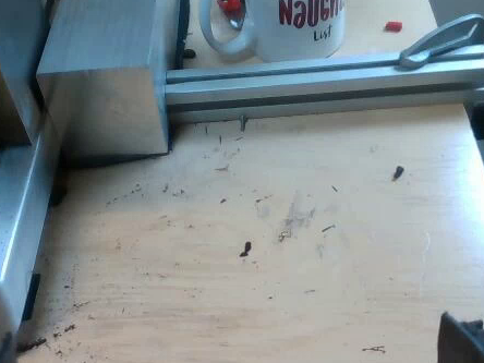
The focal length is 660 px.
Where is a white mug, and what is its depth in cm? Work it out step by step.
Pixel: (295, 17)
Opposite edges: (200, 9), (343, 9)
Apparent span = 343 − 200 = 143 px
Actual span ≈ 11.5 cm
Depth = focal length × actual span / apparent span = 660 × 11.5 / 143 = 53.1 cm
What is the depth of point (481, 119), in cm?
143.7
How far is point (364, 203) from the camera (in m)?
0.441
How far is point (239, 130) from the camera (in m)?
0.505
